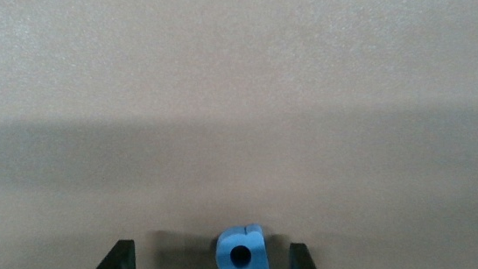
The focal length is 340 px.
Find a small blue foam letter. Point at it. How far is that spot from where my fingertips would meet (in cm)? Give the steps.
Where the fingertips would meet: pixel (211, 265), depth ≈ 16.4 cm
Small blue foam letter: pixel (242, 264), depth ≈ 16.2 cm
Forward = object depth - fingertip depth = 16.2 - 16.4 = -0.2 cm
Right of the fingertips ≈ 1.5 cm
Down from the fingertips ≈ -0.1 cm
Total distance = √(forward² + right² + down²) = √((-0.2)² + 1.5² + (-0.1)²) = 1.5 cm
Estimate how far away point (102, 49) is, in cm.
15.1
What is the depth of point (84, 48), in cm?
15.1
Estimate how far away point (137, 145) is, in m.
0.157
